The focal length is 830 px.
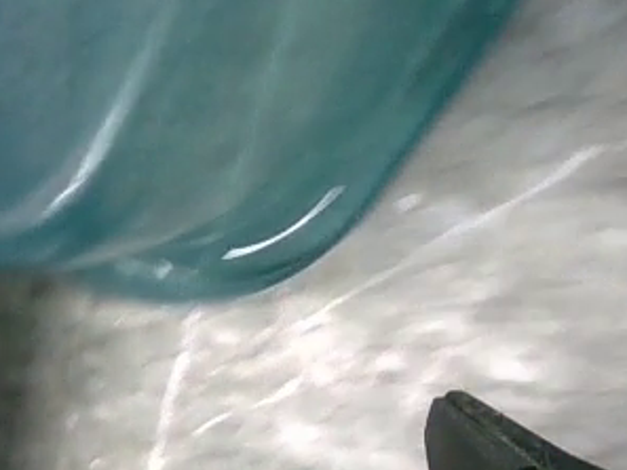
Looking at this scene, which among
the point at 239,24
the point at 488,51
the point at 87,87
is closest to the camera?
the point at 488,51

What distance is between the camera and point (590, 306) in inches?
8.14

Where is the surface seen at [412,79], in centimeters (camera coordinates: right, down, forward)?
(2.4, -3.8, 21.1)

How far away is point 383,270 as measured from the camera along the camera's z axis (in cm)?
22.7

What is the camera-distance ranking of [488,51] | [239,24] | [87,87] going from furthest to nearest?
[87,87], [239,24], [488,51]

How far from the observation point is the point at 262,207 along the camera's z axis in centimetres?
23.7

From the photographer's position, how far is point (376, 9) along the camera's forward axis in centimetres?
21.1

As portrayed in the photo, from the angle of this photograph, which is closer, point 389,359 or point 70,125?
point 389,359

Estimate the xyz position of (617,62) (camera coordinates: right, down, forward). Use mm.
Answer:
(66, -38, 192)

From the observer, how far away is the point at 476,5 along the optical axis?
201mm

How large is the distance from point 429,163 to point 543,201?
0.096ft

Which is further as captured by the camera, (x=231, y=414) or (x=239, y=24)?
(x=231, y=414)

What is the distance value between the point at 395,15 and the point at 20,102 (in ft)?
0.420

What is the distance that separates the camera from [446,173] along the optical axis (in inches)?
8.41

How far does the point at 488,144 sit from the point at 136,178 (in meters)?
0.107

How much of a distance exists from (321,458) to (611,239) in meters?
0.107

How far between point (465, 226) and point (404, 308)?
0.029 m

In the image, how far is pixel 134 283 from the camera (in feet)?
0.866

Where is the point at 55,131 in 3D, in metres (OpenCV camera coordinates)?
(-0.082, -0.033, 0.262)

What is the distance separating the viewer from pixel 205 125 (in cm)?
23.9

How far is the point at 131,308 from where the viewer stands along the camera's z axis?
267 millimetres

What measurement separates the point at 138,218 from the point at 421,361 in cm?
9.7
